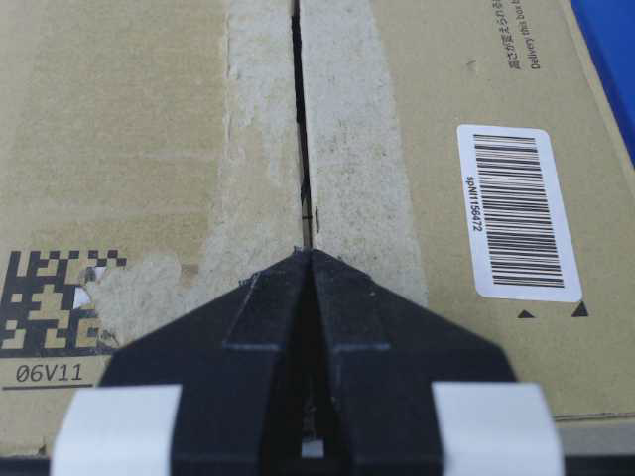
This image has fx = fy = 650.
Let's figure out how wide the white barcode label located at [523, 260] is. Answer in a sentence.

Side to side, the width of the white barcode label located at [523, 260] is about 30 millimetres.

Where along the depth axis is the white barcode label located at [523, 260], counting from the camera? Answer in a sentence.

The z-distance from the camera to the white barcode label located at [523, 260] is 182 millimetres.

